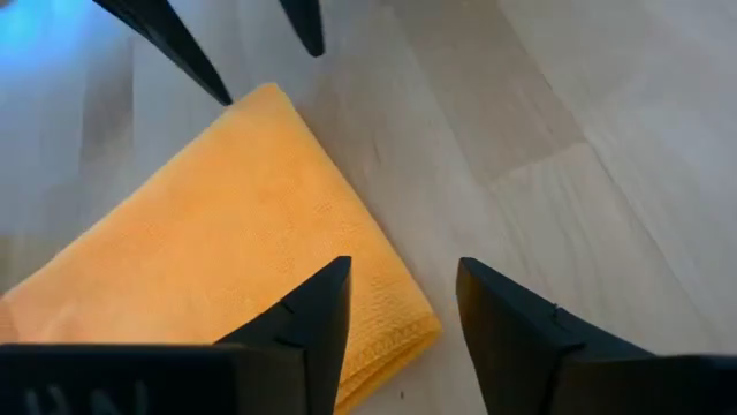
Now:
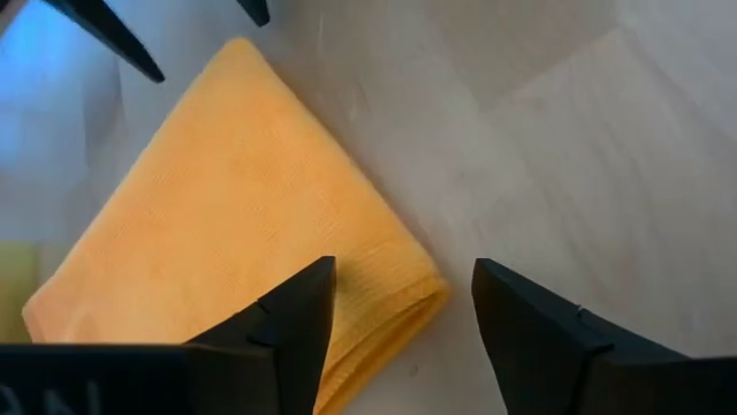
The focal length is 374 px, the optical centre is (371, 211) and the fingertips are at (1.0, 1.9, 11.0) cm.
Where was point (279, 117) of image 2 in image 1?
[302, 157]
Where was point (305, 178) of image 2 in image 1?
[322, 216]
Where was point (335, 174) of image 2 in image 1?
[349, 217]
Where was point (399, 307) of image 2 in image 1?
[403, 339]
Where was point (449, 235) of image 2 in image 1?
[443, 284]
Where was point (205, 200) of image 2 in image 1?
[222, 222]
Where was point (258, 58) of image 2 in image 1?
[288, 104]
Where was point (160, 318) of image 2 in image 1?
[158, 327]
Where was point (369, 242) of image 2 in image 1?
[376, 282]
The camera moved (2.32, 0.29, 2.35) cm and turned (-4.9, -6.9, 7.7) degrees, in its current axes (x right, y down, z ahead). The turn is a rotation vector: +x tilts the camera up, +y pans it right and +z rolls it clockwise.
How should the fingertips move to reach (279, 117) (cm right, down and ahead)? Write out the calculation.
Match in image 1: (302, 157)
Lens distortion: small
Without the rotation = (302, 157) rotated by (4.9, 6.9, -7.7) degrees = (338, 132)
Shift in x = 338 - 279 = 59 px
Pixels from centre = 338 - 371 = -33 px
Depth = (focal length * move right - pixels from centre * move ahead) / shift = (374 * 2.32 - (-33) * 2.35) / 59 = (867.68 - (-77.55)) / 59 = 945.23 / 59 = 16.0 cm
Right of the camera = (x - centre x) * depth / focal length = (279 - 371) * 16.0 / 374 = -3.9 cm
Down from the camera = (y - centre y) * depth / focal length = (117 - 211) * 16.0 / 374 = -4.0 cm
Offset = (right, down, depth) - fingertips = (-3.9, -4.0, 16.0) - (1.0, 1.9, 11.0) = (-4.9, -5.9, 5.0) cm
Between the fingers? no
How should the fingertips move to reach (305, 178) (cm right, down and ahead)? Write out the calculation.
Match in image 1: (322, 216)
Lens distortion: small
Without the rotation = (322, 216) rotated by (4.9, 6.9, -7.7) degrees = (366, 188)
Shift in x = 366 - 305 = 61 px
Pixels from centre = 366 - 371 = -5 px
Depth = (focal length * move right - pixels from centre * move ahead) / shift = (374 * 2.32 - (-5) * 2.35) / 61 = (867.68 - (-11.75)) / 61 = 879.43 / 61 = 14.4 cm
Right of the camera = (x - centre x) * depth / focal length = (305 - 371) * 14.4 / 374 = -2.5 cm
Down from the camera = (y - centre y) * depth / focal length = (178 - 211) * 14.4 / 374 = -1.3 cm
Offset = (right, down, depth) - fingertips = (-2.5, -1.3, 14.4) - (1.0, 1.9, 11.0) = (-3.5, -3.2, 3.4) cm
Between the fingers? no
